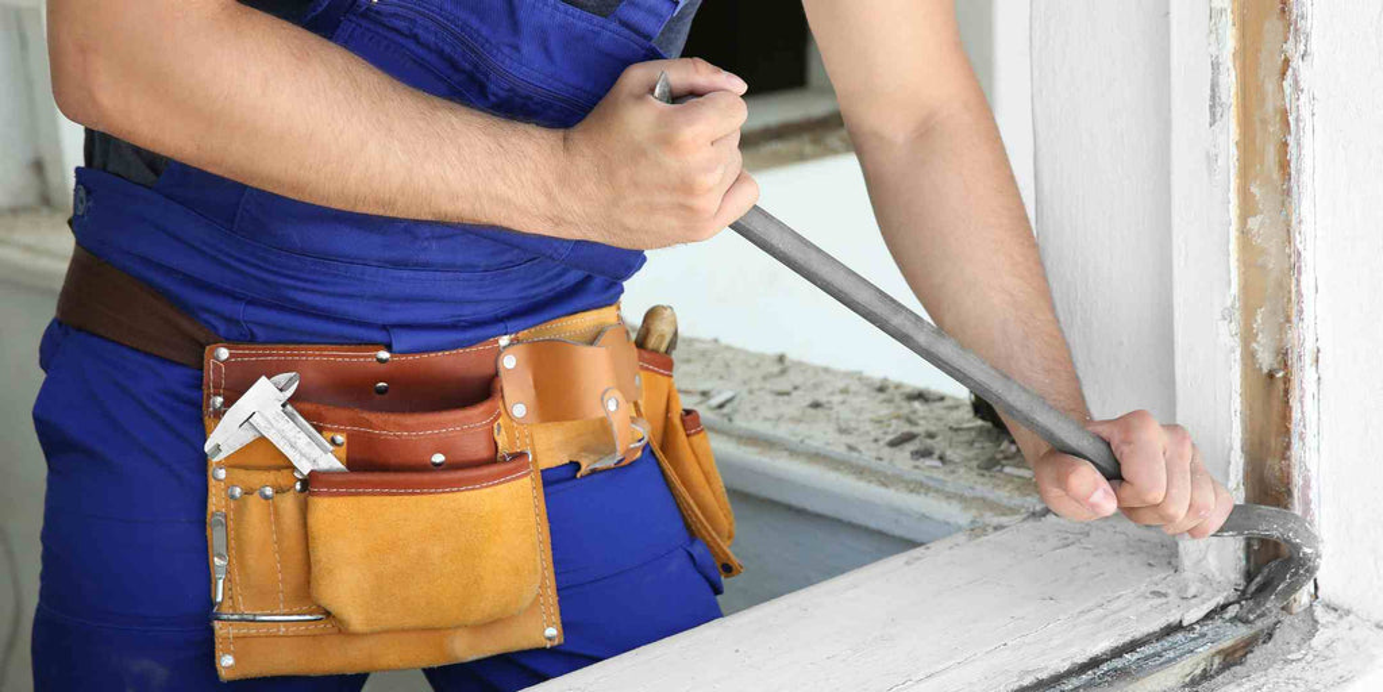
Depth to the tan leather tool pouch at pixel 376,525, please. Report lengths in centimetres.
143.0 centimetres, roughly.
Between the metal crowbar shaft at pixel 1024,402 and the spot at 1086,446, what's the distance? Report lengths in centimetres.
5.2 centimetres or so.
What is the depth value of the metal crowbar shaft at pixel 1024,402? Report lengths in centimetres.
I'd say 137.5 centimetres.
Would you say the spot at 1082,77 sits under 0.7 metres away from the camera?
Nope.
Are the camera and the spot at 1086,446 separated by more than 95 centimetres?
Yep.
